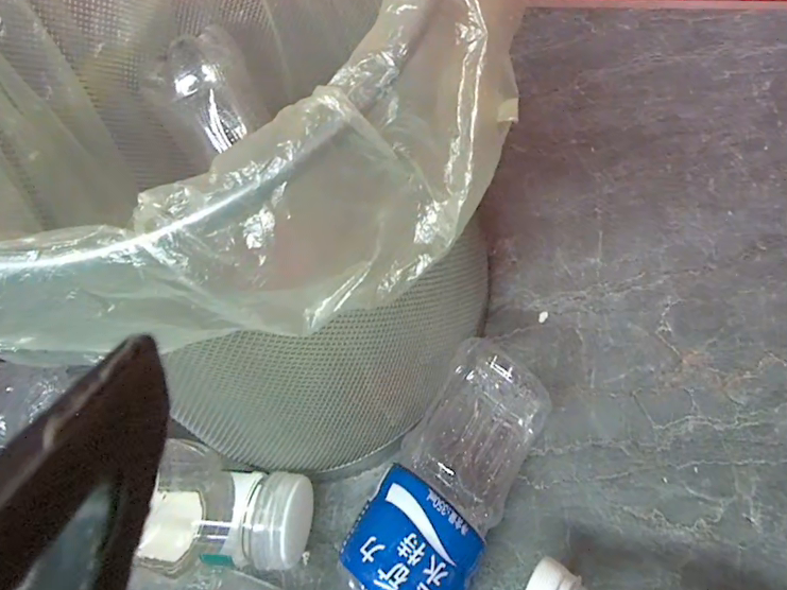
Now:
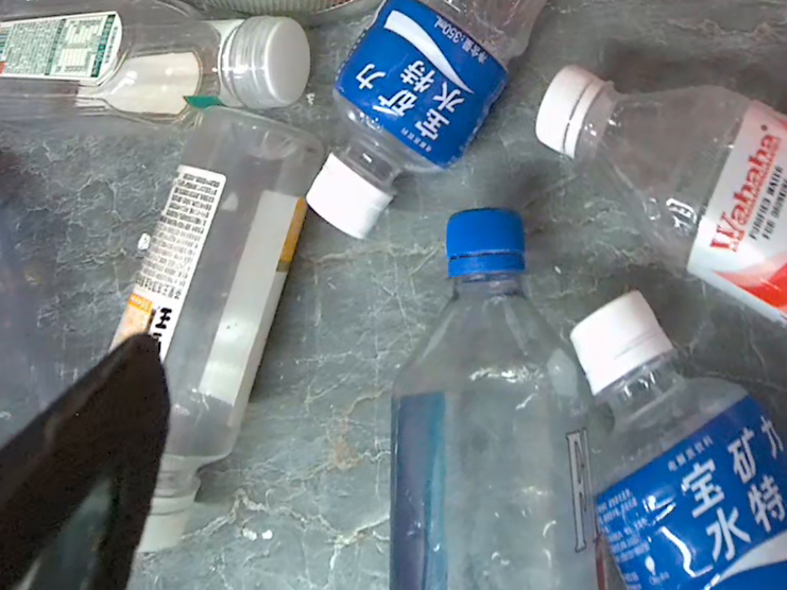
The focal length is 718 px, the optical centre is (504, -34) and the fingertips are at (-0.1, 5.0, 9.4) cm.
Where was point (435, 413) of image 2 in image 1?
out of view
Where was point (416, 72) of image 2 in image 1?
[410, 545]
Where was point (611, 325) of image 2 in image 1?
out of view
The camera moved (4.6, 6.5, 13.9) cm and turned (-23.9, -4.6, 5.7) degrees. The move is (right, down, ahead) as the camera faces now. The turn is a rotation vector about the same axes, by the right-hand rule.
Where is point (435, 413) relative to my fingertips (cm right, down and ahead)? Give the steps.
Same point in image 1: out of view, so can't triangulate
Estimated depth ≈ 23.5 cm
Right of the camera ≈ -2.2 cm
Down from the camera ≈ 13.7 cm
Offset = (right, down, depth) - fingertips = (-2.2, 13.7, 23.5) - (-0.1, 5.0, 9.4) = (-2.1, 8.7, 14.1) cm
If I closed now, would that point be between the fingertips? no
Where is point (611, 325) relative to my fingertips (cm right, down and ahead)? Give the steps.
Same point in image 1: out of view, so can't triangulate
Estimated depth ≈ 24.6 cm
Right of the camera ≈ 3.7 cm
Down from the camera ≈ 11.6 cm
Offset = (right, down, depth) - fingertips = (3.7, 11.6, 24.6) - (-0.1, 5.0, 9.4) = (3.8, 6.6, 15.2) cm
If I closed now, would that point be between the fingertips? no
